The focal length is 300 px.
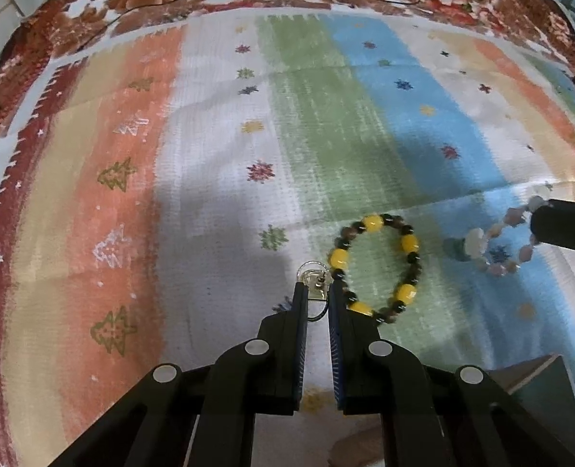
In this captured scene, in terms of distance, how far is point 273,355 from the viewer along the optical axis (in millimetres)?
80

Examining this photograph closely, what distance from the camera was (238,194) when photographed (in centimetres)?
23.4

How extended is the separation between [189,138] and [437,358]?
281 mm

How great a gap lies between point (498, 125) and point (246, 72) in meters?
0.326

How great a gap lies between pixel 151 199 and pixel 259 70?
20.6 cm

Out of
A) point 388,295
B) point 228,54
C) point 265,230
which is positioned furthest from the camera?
point 228,54

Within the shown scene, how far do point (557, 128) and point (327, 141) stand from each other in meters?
0.418

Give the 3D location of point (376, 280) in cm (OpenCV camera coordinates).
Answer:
(6.4, 3.4, 20.5)

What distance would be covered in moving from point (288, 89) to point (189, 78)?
0.411 ft

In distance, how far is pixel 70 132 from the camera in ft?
0.894

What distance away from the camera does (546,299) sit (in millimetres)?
187

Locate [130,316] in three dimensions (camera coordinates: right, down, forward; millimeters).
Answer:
(-114, 60, 186)

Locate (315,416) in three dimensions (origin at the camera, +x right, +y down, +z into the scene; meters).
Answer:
(0.015, 0.115, 0.160)

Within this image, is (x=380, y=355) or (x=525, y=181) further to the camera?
(x=525, y=181)

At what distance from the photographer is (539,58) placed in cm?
47.2

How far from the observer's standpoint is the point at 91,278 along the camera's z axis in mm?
197

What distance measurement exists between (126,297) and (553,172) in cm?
48.3

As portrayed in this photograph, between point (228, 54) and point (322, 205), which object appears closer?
point (322, 205)

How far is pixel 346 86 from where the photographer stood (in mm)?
307

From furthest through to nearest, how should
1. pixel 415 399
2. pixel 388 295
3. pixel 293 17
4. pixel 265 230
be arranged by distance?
pixel 293 17
pixel 265 230
pixel 388 295
pixel 415 399

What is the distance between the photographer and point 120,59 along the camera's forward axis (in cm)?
34.4

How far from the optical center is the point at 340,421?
0.158 metres
